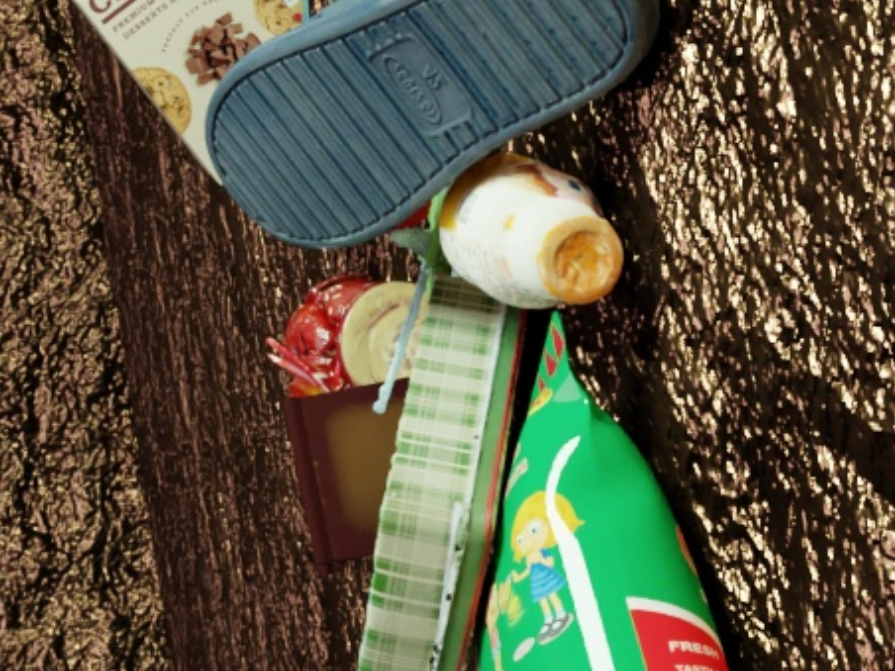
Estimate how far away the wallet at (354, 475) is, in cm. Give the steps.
Edges: (341, 390), (339, 567)
True size ≈ 9.2 cm
Apparent size = √((341 - 339)² + (567 - 390)²) = 177 px
Focal length ≈ 1820 px
Depth = focal length · true size / apparent size = 1820 · 9.2 / 177 = 94.6 cm
